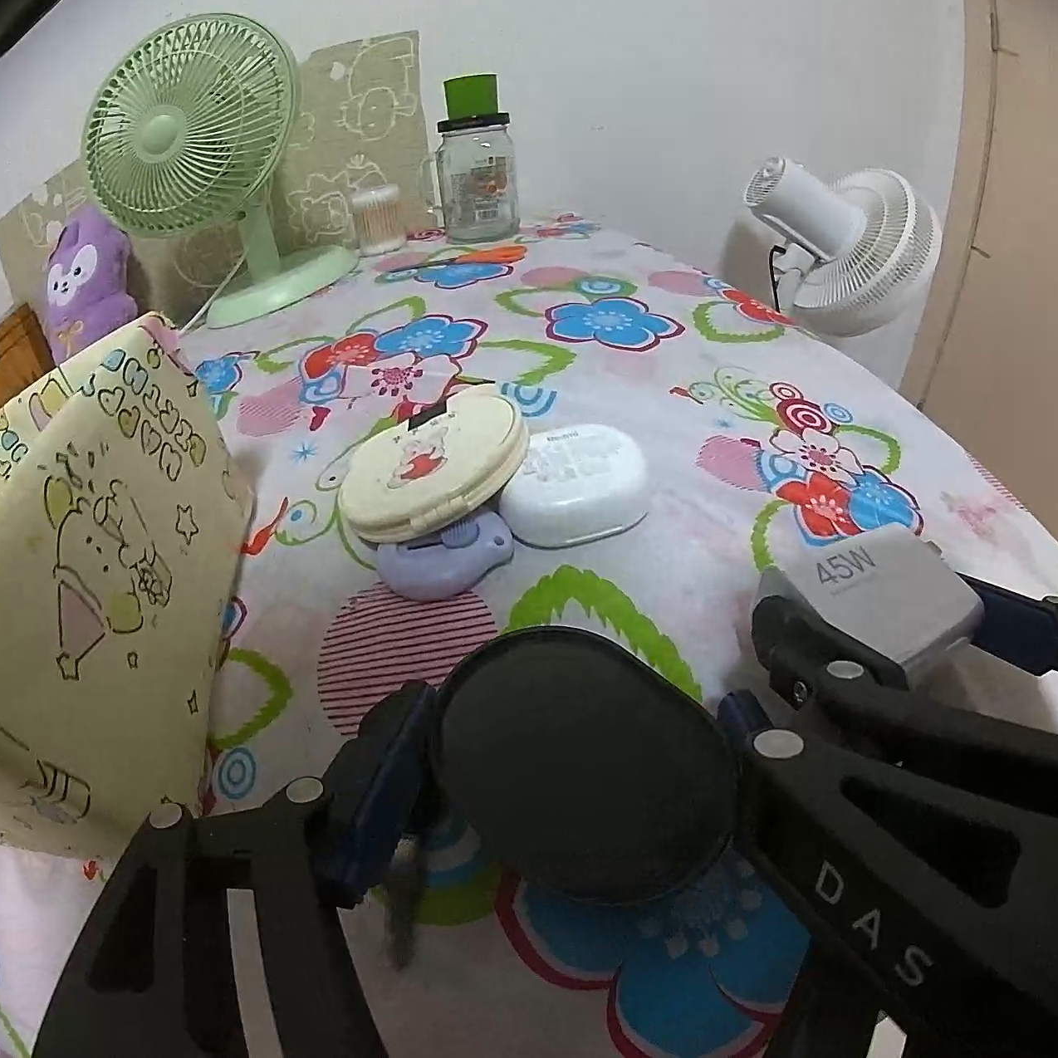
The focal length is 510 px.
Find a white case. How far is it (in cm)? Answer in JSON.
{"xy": [578, 486], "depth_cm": 15.8}
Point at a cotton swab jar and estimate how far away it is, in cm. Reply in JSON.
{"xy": [379, 220], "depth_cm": 43.0}
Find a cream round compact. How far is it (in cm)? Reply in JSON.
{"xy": [437, 469], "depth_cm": 15.9}
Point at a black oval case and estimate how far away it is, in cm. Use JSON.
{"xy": [586, 760], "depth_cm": 10.6}
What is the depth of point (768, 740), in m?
0.065
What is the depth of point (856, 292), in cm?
51.9
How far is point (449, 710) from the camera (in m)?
0.117
